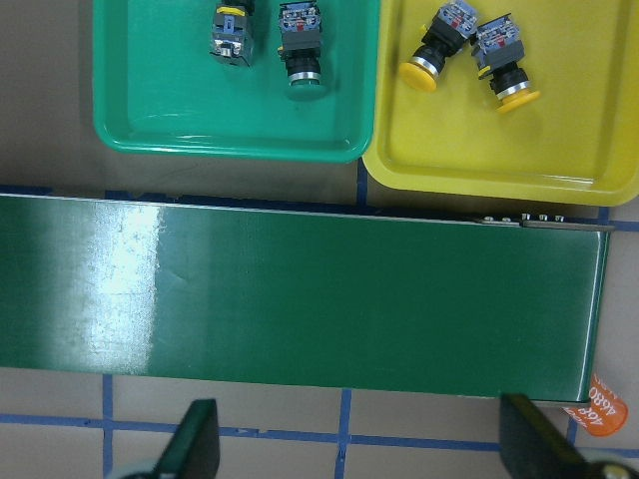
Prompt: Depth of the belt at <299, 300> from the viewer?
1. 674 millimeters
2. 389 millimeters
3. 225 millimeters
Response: 2.

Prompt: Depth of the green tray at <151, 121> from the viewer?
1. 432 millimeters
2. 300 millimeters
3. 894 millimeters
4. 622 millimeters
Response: 1.

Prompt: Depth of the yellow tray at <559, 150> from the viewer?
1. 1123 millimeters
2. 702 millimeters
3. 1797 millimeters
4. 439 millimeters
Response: 4.

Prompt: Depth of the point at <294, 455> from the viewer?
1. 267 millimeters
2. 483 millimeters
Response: 2.

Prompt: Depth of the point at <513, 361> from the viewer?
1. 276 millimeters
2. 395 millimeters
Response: 2.

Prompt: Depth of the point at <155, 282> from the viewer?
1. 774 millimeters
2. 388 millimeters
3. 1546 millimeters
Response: 2.

